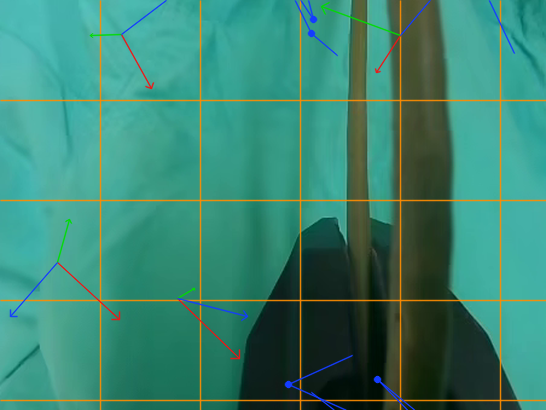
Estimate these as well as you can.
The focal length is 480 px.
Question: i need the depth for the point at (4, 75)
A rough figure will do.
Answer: About 19 centimeters

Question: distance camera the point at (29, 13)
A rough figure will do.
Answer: About 19 centimeters

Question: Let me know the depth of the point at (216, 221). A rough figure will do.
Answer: About 14 centimeters

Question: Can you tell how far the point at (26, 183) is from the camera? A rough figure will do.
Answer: About 17 centimeters

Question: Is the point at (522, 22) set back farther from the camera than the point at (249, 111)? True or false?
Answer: True

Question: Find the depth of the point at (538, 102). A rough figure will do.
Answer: About 17 centimeters

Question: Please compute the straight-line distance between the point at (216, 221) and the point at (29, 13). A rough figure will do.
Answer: About 13 centimeters

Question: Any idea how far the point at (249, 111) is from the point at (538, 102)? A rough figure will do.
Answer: About 11 centimeters

